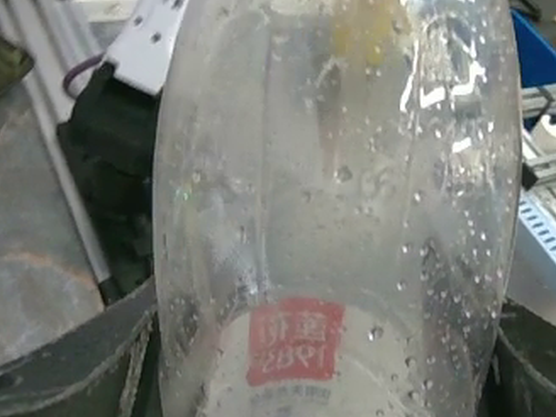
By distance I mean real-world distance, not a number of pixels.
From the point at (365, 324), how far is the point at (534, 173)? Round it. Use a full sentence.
The point at (365, 324) and the point at (534, 173) sit about 0.76 meters from each other.
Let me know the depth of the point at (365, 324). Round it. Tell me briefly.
The point at (365, 324) is at a depth of 0.08 meters.
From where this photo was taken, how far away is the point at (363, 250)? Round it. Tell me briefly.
The depth of the point at (363, 250) is 0.08 meters.
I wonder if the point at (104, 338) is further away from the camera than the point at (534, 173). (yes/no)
No.
